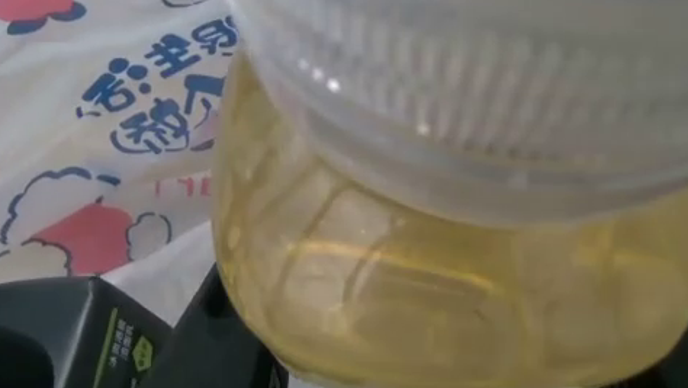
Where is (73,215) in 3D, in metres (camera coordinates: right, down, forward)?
(-0.127, 0.010, 0.234)

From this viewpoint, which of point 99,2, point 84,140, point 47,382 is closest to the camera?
point 47,382

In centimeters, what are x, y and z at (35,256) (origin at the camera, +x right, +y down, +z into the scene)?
(-14.5, 3.0, 23.5)

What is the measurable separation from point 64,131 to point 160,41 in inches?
2.35

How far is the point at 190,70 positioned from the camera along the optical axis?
0.23 m

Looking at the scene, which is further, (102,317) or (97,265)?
(97,265)

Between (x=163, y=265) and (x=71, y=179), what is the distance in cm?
5.8

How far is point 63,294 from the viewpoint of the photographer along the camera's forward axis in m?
0.12

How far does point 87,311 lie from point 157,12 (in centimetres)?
12.8

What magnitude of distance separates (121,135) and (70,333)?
139mm

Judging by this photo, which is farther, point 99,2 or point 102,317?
point 99,2

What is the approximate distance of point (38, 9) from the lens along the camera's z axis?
17.4cm

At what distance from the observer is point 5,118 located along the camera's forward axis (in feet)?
0.68

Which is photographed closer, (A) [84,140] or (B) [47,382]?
(B) [47,382]

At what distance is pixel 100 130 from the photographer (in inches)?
8.91

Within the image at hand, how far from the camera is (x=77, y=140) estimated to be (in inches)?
8.82

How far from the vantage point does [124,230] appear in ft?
0.79

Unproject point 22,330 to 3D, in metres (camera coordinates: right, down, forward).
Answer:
(-0.073, 0.031, 0.113)

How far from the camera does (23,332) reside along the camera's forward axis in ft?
0.37

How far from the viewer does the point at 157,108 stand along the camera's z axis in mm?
233

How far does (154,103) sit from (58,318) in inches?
5.47

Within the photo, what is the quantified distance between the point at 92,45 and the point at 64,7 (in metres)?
0.02

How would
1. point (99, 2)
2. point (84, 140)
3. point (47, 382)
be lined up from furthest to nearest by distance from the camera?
point (84, 140), point (99, 2), point (47, 382)
